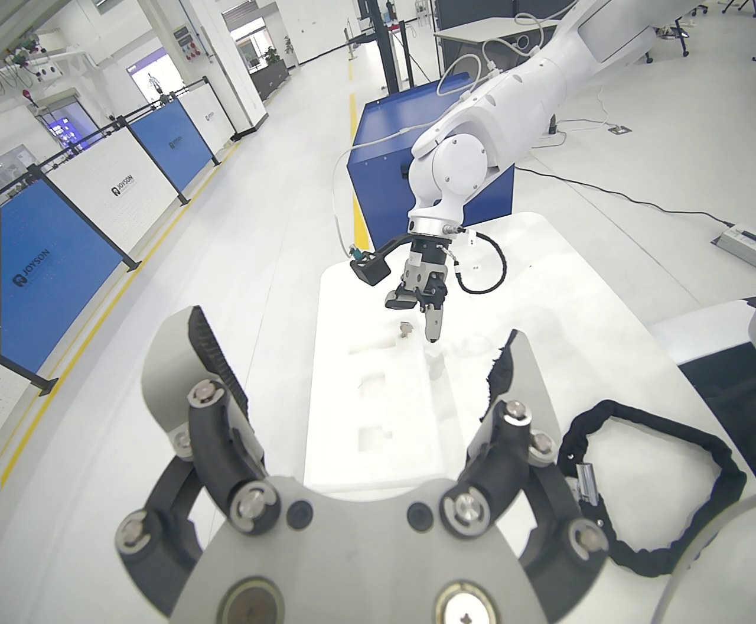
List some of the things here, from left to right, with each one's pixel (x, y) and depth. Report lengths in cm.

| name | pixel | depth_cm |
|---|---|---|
| white partition panel | [114, 182] | 293.0 |
| blue partition panel | [168, 133] | 377.3 |
| white partition panel | [200, 103] | 460.8 |
| blue metal cabinet | [385, 197] | 76.7 |
| white desk | [391, 409] | 45.4 |
| white desk | [476, 32] | 199.5 |
| small gray metal part | [587, 487] | 31.5 |

